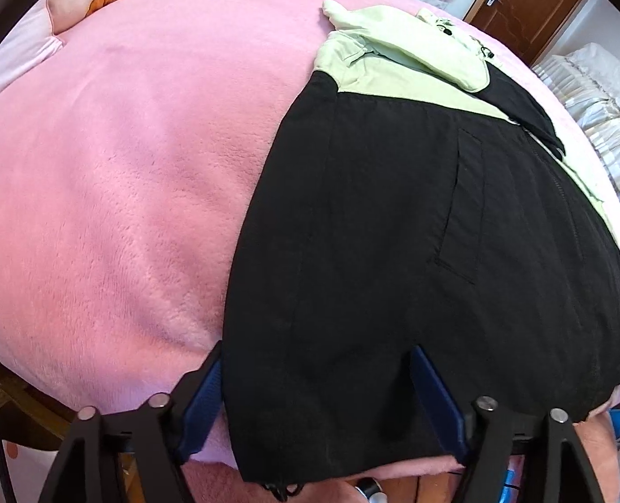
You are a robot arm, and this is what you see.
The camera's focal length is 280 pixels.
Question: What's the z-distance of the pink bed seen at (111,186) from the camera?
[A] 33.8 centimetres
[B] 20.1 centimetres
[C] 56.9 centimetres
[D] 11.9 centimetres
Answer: D

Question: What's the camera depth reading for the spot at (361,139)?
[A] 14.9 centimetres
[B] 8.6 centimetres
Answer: A

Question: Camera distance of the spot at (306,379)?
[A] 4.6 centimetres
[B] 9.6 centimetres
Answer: B

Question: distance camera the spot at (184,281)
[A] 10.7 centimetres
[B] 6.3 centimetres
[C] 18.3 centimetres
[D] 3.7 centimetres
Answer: A

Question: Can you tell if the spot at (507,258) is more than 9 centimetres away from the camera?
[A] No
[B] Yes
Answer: B

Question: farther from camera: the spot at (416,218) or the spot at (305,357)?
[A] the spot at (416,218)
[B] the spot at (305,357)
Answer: A

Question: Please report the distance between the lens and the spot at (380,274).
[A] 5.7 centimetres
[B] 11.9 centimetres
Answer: B

